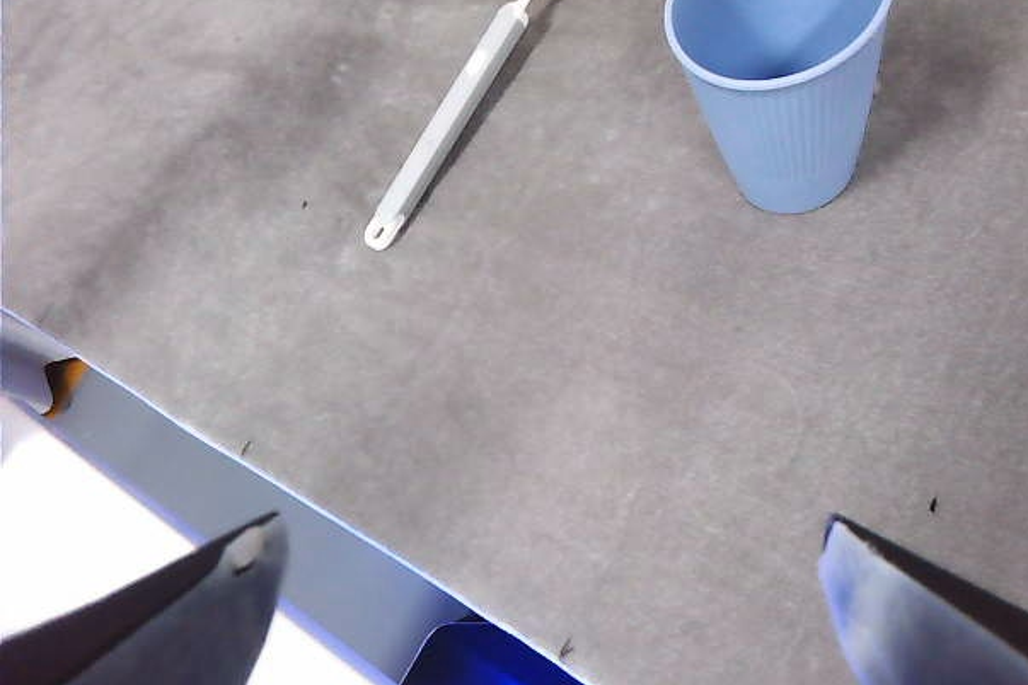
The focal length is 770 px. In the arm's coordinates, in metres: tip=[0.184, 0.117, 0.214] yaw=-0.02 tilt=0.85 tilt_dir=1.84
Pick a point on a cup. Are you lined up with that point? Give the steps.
Cup: at (785, 91)
Going straight down, the gripper lands at: (708, 653)
Offset right in the picture: about 0.053 m
Offset up in the picture: about 0.177 m
Picture right, in the arm's axes = (cos(yaw), sin(yaw)) = (cos(-0.02), sin(-0.02)) = (1.000, -0.020)
Picture up, in the arm's axes = (-sin(yaw), cos(yaw)) = (0.020, 1.000)
Move = offset right * picture right + offset up * picture up = 0.053 * (1.000, -0.020) + 0.177 * (0.020, 1.000) = (0.057, 0.176) m
New position = tip + move = (0.184, 0.117) + (0.057, 0.176) = (0.241, 0.293) m
Distance to move = sqrt(0.057^2 + 0.176^2) = 0.185 m
Lined up (within 0.02 m)? 0.185 >= 0.02, so no
